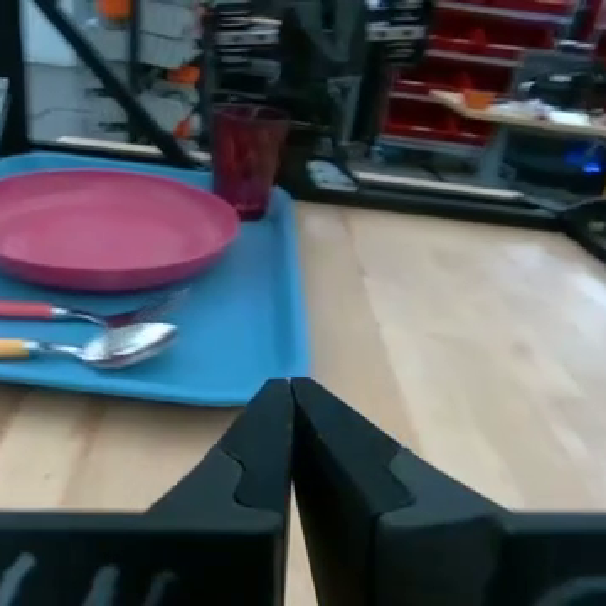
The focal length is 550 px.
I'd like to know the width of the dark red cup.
68 millimeters
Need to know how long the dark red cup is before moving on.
121 millimeters
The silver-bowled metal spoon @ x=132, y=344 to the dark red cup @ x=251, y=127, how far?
298 millimeters
